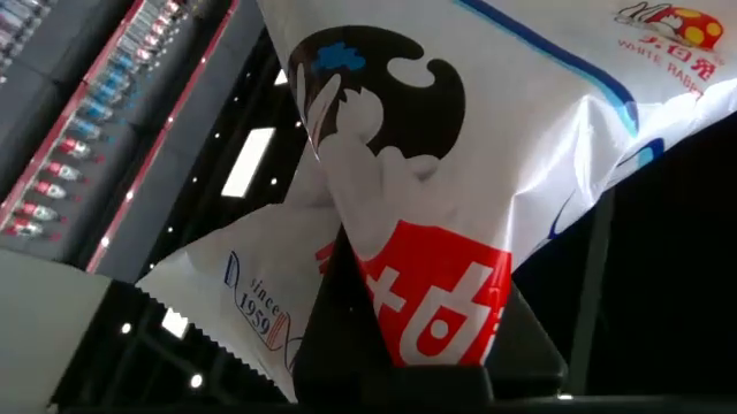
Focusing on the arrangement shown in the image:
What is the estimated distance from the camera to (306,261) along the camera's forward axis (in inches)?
4.52
